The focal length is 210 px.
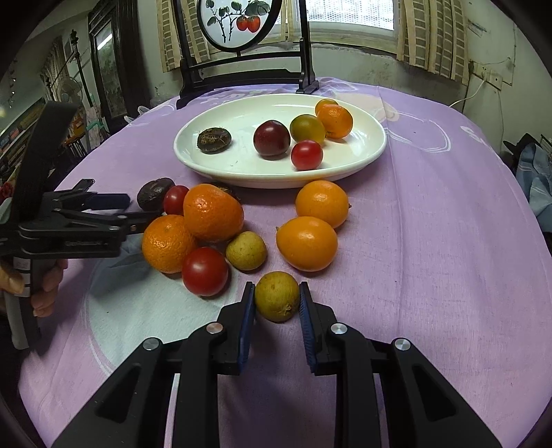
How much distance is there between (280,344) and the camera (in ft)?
0.363

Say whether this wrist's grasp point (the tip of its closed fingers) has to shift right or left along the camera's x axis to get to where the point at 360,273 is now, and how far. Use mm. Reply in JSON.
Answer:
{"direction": "right", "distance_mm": 55}

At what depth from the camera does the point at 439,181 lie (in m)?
0.181

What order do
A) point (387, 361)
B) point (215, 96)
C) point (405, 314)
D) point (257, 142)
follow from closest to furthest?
point (387, 361) → point (405, 314) → point (257, 142) → point (215, 96)

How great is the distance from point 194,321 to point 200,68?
24.25 inches

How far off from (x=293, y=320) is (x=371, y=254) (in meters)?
0.072

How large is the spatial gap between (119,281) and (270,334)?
0.442 ft

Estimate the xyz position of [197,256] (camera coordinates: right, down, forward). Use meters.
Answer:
(-0.049, 0.013, 0.124)

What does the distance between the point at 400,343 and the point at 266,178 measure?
0.436ft

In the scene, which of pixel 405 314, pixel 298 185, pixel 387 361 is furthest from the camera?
pixel 298 185

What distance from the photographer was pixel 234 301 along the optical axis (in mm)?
130

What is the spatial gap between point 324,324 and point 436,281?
0.335 ft

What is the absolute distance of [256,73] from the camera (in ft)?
1.343

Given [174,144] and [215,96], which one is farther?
[215,96]

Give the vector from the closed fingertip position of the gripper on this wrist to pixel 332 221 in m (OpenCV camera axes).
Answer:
(0.036, -0.046, 0.012)

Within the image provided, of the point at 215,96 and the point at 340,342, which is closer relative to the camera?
the point at 340,342

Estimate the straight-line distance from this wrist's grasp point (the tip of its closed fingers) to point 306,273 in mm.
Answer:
23

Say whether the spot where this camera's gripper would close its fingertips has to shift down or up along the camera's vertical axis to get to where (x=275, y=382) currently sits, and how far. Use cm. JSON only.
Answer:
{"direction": "down", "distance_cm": 4.4}

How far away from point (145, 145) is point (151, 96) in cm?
146.8

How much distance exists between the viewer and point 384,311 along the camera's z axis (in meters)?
0.115

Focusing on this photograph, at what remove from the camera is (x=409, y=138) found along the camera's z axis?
24.0 cm

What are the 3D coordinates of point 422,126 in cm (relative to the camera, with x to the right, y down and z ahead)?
(24.7, -18.4, 26.4)

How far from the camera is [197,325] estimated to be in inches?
4.74

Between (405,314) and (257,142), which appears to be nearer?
(405,314)

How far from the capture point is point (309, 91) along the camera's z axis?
0.392 metres

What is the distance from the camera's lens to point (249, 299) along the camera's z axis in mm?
102

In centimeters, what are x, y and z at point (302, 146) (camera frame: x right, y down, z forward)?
(2.3, -8.0, 18.2)
